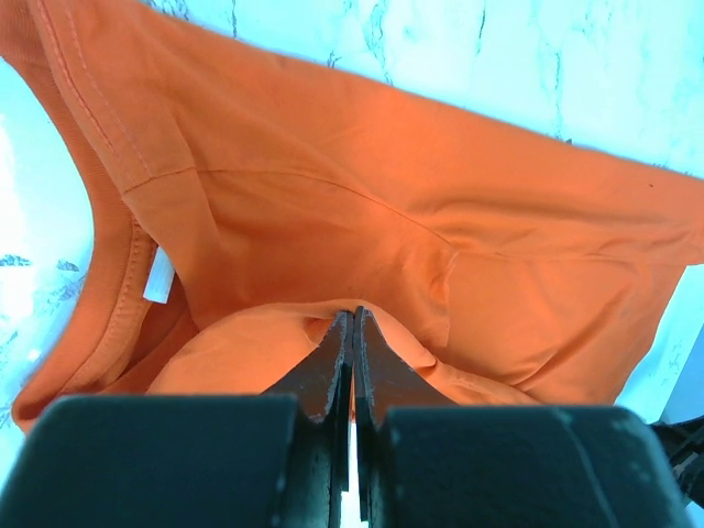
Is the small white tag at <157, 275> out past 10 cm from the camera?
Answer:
yep
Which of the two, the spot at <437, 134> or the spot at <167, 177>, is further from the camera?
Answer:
the spot at <437, 134>
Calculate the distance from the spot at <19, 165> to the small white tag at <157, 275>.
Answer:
7.0 cm
